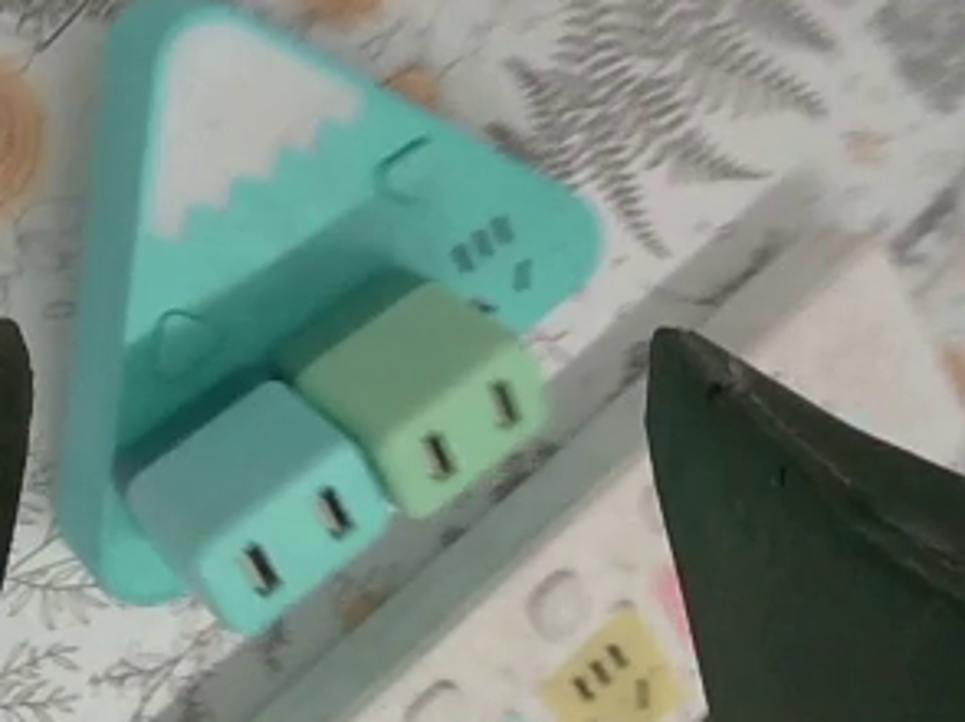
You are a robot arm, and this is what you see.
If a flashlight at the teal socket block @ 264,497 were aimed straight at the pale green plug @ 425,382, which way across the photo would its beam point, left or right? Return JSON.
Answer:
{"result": "right"}
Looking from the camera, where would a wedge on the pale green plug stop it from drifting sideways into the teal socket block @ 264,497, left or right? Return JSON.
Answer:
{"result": "left"}
